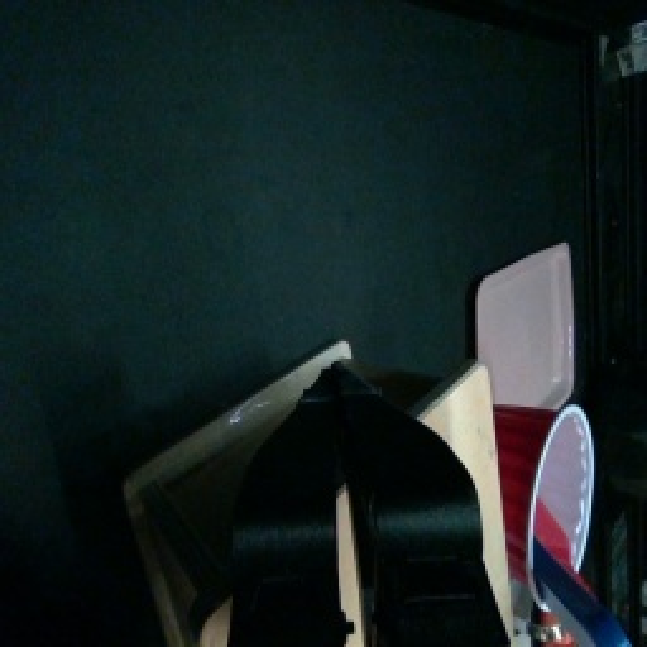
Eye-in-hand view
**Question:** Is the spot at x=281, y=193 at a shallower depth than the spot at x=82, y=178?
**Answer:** No

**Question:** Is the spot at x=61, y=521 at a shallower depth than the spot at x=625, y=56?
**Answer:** Yes

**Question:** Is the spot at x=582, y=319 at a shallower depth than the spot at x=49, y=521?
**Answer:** No

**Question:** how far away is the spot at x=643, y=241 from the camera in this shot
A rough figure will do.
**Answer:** 23 in

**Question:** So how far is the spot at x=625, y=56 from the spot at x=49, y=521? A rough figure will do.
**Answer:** 29 in

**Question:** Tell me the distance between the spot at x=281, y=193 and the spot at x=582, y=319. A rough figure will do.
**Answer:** 18 in

